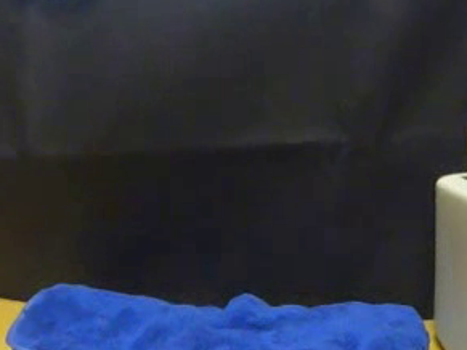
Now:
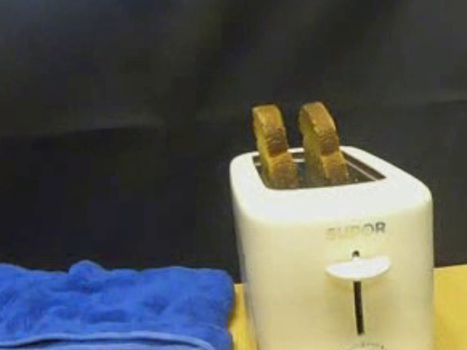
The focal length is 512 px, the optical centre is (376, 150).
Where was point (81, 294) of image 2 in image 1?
[250, 332]
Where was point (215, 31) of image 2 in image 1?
[412, 40]
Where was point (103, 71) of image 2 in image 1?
[285, 78]
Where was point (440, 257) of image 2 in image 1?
out of view
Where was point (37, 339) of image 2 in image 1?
out of view
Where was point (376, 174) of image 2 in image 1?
out of view
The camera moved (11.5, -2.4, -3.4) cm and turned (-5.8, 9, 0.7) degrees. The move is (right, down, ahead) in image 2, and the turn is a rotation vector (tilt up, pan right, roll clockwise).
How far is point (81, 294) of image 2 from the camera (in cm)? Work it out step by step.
Match in image 1: (250, 332)
Lens distortion: too large to triangulate
Depth ~ 39.5 cm
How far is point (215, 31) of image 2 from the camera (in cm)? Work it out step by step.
Match in image 1: (412, 40)
Lens distortion: too large to triangulate
Depth ~ 46.4 cm
